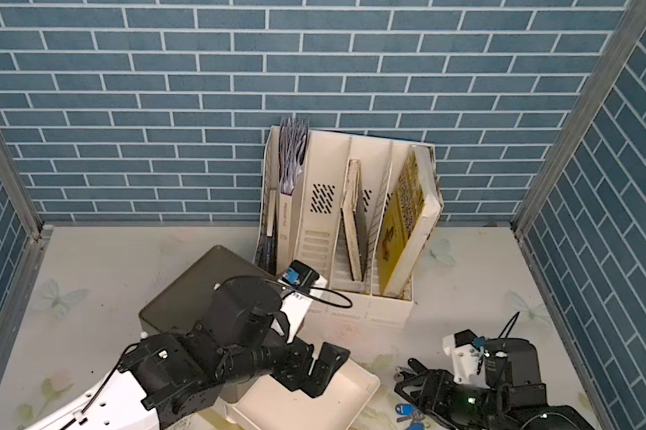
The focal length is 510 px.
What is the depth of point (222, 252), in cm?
89.7
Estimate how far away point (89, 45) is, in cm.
92.9
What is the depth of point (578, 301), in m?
1.064
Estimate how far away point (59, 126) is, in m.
1.056
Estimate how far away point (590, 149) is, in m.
1.033
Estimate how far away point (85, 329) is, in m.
1.084
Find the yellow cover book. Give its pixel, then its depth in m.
(417, 207), 0.916 m
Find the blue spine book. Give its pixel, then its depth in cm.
(291, 166), 90.1 cm
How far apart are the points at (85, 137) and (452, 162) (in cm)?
79.6
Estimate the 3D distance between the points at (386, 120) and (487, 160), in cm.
26.8
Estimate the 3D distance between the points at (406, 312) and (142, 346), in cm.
65.1
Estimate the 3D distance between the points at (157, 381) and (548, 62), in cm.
93.3
